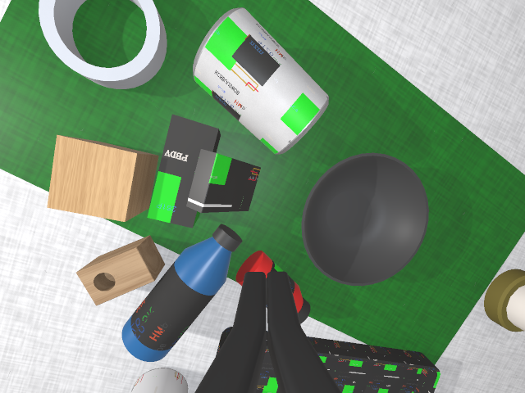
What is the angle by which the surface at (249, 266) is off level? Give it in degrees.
90°
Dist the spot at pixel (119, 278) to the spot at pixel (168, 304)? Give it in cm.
5.5 centimeters
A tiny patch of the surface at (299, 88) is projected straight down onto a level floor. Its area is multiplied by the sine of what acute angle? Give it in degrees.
73°
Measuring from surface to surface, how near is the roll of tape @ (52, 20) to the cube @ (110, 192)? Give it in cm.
5.5 centimeters
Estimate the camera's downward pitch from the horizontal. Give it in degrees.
78°
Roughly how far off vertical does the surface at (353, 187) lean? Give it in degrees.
85°
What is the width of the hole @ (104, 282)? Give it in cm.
1.9 centimeters
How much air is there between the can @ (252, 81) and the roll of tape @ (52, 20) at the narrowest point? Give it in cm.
4.2 centimeters
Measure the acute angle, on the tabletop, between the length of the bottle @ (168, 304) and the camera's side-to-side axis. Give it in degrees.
51°
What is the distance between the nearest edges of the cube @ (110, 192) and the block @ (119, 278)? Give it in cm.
3.1 centimeters
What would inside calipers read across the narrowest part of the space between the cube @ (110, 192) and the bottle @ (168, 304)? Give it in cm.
5.8 centimeters
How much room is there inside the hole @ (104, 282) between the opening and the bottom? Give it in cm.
2.0 centimeters
